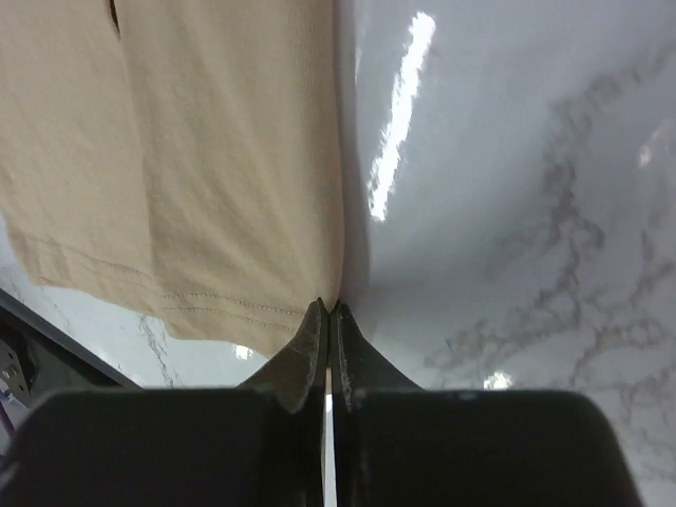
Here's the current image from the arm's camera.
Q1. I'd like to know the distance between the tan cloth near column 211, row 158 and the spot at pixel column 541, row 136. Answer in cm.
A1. ~10.9 centimeters

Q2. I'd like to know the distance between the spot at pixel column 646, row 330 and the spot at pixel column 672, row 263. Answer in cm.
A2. ~1.9 centimeters

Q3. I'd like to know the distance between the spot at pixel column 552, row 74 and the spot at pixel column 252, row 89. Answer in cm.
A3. ~8.4 centimeters

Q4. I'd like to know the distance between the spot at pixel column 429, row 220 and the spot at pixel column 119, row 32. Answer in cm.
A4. ~13.0 centimeters

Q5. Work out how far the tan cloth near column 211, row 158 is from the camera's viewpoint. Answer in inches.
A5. ~6.0 inches

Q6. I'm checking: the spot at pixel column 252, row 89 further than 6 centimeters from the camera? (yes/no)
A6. yes

